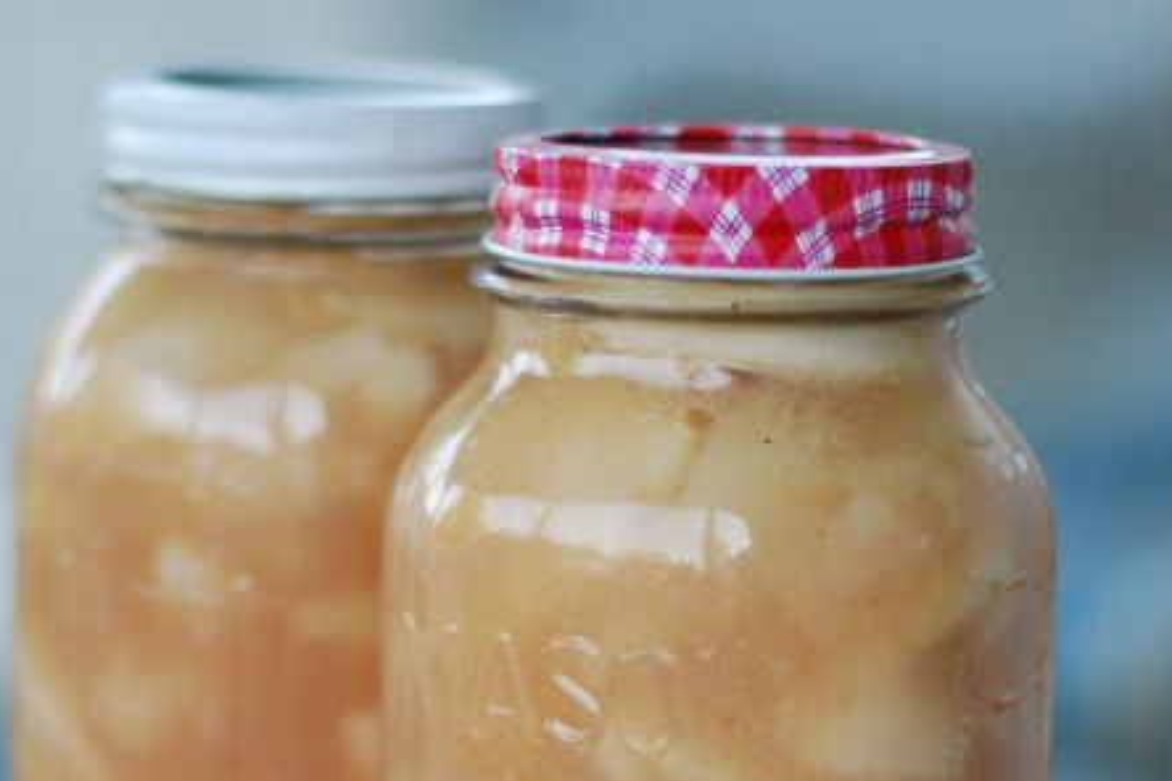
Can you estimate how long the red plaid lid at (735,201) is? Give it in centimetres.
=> approximately 6.8cm
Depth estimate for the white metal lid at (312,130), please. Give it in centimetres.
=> approximately 69.3cm
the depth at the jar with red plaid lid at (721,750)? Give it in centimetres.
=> approximately 62.8cm
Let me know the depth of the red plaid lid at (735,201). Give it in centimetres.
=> approximately 61.6cm
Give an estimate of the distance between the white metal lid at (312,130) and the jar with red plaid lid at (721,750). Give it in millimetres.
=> approximately 135mm
